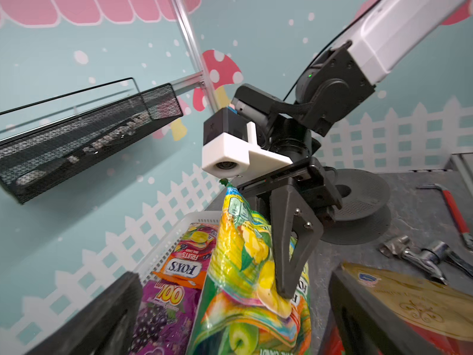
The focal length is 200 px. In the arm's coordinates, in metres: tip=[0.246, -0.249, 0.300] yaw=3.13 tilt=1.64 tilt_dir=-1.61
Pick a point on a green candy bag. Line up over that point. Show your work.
Green candy bag: at (246, 322)
Spot straight below the gripper: (266, 350)
Gap right in the picture ≈ -0.005 m
Gap up in the picture ≈ 0.007 m
Picture right, in the arm's axes = (cos(yaw), sin(yaw)) = (cos(3.13), sin(3.13)) = (-1.000, 0.012)
Picture up, in the arm's axes = (-sin(yaw), cos(yaw)) = (-0.012, -1.000)
Move = gap right * picture right + gap up * picture up = -0.005 * (-1.000, 0.012) + 0.007 * (-0.012, -1.000) = (0.005, -0.007) m
Goal = tip + move = (0.246, -0.249) + (0.005, -0.007) = (0.251, -0.256) m
Distance to move = sqrt(0.005^2 + (-0.007)^2) = 0.009 m
Lined up before moving (within 0.02 m)? 0.009 < 0.02, so yes
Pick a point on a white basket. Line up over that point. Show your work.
White basket: at (152, 263)
Spot straight below the gripper: (266, 350)
Gap right in the picture ≈ -0.269 m
Gap up in the picture ≈ 0.276 m
Picture right, in the arm's axes = (cos(yaw), sin(yaw)) = (cos(3.13), sin(3.13)) = (-1.000, 0.012)
Picture up, in the arm's axes = (-sin(yaw), cos(yaw)) = (-0.012, -1.000)
Move = gap right * picture right + gap up * picture up = -0.269 * (-1.000, 0.012) + 0.276 * (-0.012, -1.000) = (0.266, -0.279) m
Goal = tip + move = (0.246, -0.249) + (0.266, -0.279) = (0.512, -0.528) m
Distance to move = sqrt(0.266^2 + (-0.279)^2) = 0.385 m
Lined up before moving (within 0.02 m)? 0.385 >= 0.02, so no
